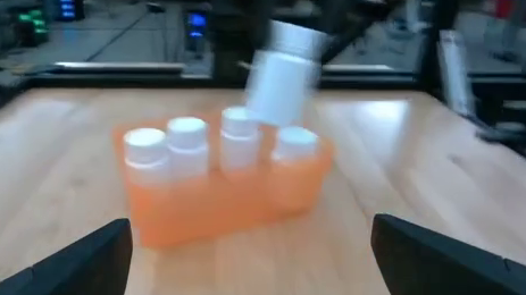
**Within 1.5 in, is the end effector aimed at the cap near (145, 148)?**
no

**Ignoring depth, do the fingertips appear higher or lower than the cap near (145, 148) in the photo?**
lower

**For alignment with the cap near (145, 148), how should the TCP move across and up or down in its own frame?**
7.0 cm left, 3.9 cm down

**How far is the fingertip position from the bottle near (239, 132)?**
26.2 cm

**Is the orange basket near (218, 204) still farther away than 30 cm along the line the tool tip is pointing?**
no

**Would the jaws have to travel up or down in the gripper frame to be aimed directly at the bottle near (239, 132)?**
down

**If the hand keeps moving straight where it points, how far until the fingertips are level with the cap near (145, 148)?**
20.2 cm

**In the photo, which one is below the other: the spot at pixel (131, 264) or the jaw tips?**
the spot at pixel (131, 264)

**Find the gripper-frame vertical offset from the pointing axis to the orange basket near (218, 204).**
7.9 cm down

